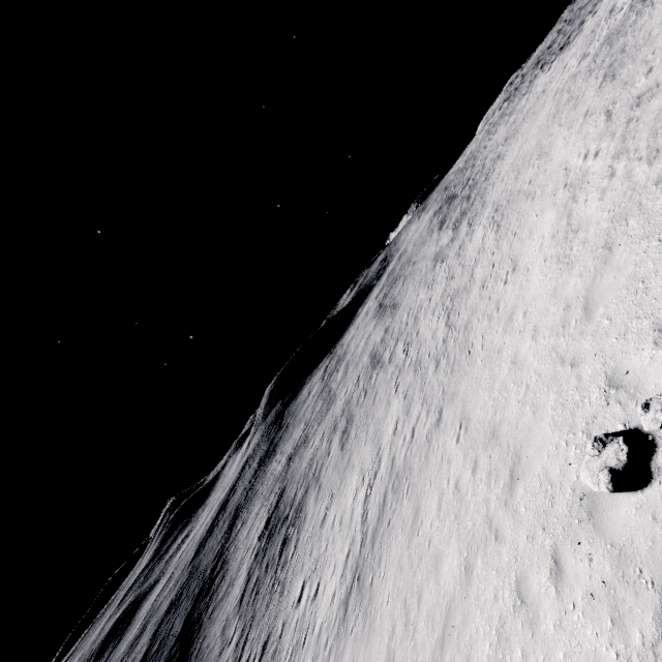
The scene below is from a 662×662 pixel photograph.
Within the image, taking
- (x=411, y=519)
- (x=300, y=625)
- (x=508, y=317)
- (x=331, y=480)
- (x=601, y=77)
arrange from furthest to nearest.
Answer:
1. (x=331, y=480)
2. (x=300, y=625)
3. (x=601, y=77)
4. (x=411, y=519)
5. (x=508, y=317)

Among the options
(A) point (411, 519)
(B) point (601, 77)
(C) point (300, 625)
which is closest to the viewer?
(A) point (411, 519)

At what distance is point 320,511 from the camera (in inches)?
1053

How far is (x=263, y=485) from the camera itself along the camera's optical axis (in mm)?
53062

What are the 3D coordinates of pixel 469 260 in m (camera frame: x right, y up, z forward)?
(8.79, 4.51, 21.06)

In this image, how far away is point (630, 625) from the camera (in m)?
4.23

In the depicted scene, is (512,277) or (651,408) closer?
(651,408)

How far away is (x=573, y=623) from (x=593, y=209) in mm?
9724

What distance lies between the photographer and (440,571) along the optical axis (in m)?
9.45

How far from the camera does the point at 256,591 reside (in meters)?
31.6

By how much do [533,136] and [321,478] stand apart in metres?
31.3

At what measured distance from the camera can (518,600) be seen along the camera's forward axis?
624 cm

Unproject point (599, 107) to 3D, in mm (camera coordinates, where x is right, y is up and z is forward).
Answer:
(10194, 8505, 12570)

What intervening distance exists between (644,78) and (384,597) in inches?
757

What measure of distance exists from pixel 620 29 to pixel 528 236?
11215 mm

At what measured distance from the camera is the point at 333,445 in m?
32.3

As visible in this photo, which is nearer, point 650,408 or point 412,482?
point 650,408

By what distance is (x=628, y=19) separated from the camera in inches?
575

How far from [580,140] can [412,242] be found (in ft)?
162

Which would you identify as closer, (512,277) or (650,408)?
(650,408)

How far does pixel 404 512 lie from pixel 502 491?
6.70 meters

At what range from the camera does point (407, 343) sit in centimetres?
2602

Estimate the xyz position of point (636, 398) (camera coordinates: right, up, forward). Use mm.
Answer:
(5000, -1108, 5414)
